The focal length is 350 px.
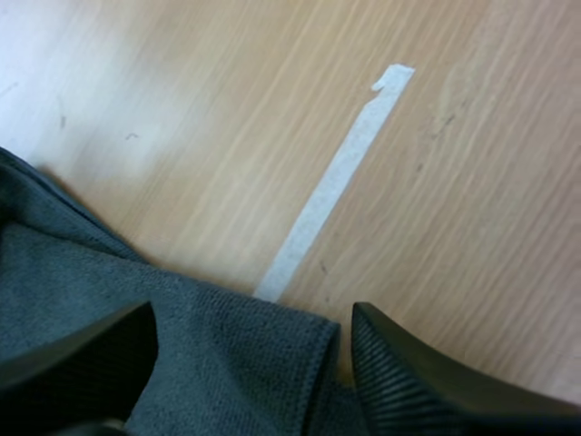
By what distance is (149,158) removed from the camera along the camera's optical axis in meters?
0.201

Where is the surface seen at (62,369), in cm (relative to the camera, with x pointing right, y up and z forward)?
(-4.7, -3.0, 7.1)

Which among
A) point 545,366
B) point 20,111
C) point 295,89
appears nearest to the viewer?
point 545,366

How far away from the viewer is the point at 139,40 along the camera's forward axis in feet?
0.734

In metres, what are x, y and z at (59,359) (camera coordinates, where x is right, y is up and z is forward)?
(-0.048, -0.028, 0.071)

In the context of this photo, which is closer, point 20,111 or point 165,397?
point 165,397

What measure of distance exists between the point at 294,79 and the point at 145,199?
0.104m

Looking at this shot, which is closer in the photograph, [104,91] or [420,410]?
[420,410]

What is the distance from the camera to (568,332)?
11.4 centimetres

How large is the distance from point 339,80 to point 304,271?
0.089 m

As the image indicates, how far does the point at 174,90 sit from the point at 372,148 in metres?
0.124

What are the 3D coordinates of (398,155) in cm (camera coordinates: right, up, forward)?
(4.3, 2.7, 14.6)

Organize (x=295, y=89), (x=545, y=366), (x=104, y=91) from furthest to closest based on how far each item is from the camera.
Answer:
(x=104, y=91)
(x=295, y=89)
(x=545, y=366)

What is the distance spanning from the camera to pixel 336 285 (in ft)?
0.480

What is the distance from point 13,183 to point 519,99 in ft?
0.950

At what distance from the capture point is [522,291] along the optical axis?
0.397 ft

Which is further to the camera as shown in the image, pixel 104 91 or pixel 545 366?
pixel 104 91

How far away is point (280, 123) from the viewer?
17.1cm

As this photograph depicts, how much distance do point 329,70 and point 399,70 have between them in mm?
33

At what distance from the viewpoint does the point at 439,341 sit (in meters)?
0.128

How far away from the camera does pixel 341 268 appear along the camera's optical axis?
5.78 inches

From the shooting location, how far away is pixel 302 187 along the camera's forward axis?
160 millimetres

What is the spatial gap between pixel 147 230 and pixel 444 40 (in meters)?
0.170
